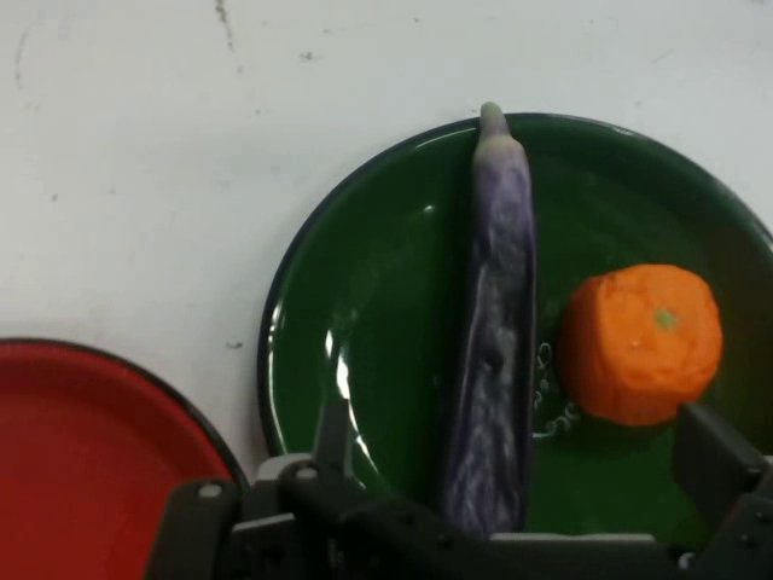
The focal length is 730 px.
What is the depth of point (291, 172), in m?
0.371
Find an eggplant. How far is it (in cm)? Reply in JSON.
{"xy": [495, 352], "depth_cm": 28.6}
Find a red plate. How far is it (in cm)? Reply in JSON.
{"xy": [83, 471], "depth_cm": 31.0}
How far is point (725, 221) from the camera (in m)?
0.323
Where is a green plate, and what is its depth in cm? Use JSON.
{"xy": [361, 315], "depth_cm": 33.2}
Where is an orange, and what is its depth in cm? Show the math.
Position in the image: (639, 344)
Edges: (558, 344), (721, 344)
Size in the image = 721 - 558 = 163 px
Actual size ≈ 6.3 cm
Distance = focal length × actual size / size in the image = 730 × 6.3 / 163 = 28.2 cm
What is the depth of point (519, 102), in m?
0.378
